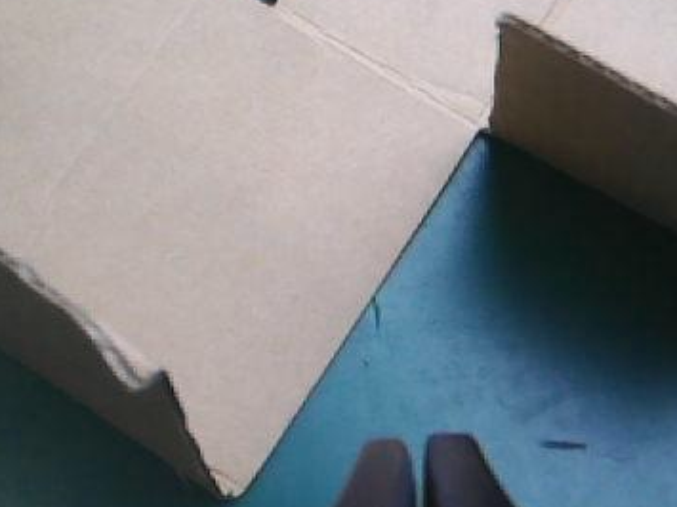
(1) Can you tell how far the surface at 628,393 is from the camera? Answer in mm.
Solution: roughly 211 mm
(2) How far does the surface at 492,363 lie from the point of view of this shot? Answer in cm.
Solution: roughly 21.3 cm
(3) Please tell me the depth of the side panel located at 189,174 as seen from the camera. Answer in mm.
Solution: roughly 226 mm
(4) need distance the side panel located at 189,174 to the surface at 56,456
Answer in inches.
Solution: roughly 2.7 in
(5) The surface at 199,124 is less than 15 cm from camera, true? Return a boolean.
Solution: false
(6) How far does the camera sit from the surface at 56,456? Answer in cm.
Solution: roughly 20.7 cm
